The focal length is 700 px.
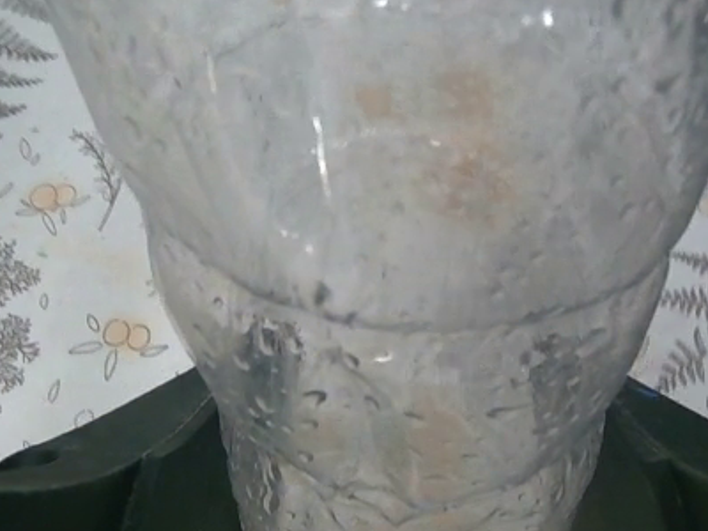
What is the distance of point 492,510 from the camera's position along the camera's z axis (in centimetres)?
7.8

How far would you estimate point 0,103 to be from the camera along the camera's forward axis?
283mm

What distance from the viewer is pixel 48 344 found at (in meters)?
0.255

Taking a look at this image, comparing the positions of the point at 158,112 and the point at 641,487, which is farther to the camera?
the point at 641,487

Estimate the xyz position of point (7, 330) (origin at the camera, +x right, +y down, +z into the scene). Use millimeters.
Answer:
(-121, 23, 256)

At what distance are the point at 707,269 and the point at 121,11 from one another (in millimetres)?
277

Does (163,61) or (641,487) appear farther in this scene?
(641,487)

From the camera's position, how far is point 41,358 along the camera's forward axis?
253 mm

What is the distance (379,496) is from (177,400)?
3.6 cm

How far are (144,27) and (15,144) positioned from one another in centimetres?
25.4

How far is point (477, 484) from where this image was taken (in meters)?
0.073

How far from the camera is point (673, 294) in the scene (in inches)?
10.68

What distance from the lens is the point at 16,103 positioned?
28.3cm

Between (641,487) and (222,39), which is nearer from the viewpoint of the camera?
(222,39)

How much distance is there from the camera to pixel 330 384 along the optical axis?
2.51 inches

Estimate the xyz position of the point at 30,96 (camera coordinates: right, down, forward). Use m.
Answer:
(-0.127, -0.067, 0.284)

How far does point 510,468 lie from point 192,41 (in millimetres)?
52

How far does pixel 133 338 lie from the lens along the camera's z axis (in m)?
0.257

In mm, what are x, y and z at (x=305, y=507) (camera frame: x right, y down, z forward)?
(-5, 27, 78)

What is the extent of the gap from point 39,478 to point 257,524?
0.031 m

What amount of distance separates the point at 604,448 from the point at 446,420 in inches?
1.37
